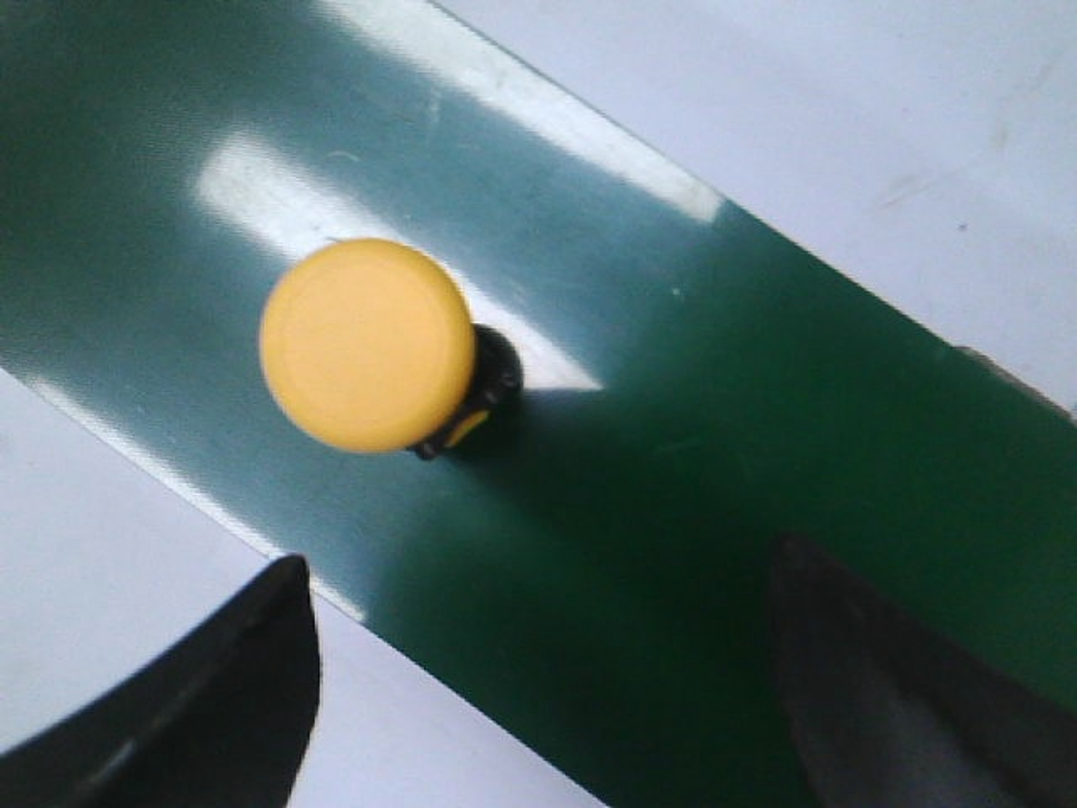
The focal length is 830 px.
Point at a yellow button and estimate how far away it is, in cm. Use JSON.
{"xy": [367, 332], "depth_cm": 12.1}
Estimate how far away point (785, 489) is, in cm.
21.2
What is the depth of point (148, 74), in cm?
22.2
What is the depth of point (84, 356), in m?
0.219
